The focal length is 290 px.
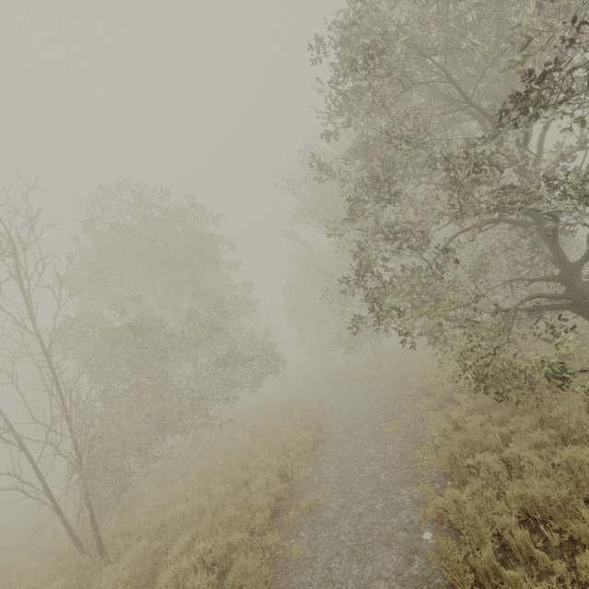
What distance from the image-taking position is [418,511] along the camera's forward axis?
17.9 ft

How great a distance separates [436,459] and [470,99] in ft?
26.9

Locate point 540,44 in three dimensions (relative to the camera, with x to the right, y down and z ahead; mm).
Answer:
(3104, -3150, 3713)

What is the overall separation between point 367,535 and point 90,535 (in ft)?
29.0

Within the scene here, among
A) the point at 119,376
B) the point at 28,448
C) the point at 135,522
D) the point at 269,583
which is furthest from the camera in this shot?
the point at 28,448

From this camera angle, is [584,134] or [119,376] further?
[119,376]

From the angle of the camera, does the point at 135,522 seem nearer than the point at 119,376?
Yes

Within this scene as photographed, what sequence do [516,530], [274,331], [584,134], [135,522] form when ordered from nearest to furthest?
[516,530] → [584,134] → [135,522] → [274,331]

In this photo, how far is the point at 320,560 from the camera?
5.12m

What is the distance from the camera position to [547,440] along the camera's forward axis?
18.8ft

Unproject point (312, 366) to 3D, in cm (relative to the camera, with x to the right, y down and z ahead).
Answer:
(188, 757, 3086)

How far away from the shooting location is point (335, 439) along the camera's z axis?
33.4 ft

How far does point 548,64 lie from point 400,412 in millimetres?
9841

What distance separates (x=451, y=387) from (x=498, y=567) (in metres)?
7.45

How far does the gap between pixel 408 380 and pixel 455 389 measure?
8.19 ft

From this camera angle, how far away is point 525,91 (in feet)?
12.3

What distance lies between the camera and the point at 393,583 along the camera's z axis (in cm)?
424

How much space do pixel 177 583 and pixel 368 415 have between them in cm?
790

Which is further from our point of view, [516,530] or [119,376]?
[119,376]

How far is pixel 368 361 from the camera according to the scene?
65.8 feet

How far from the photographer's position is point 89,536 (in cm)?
874

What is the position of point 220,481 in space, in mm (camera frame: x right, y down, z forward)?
(-2325, 5877, 9242)

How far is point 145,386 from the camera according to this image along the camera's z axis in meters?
12.3
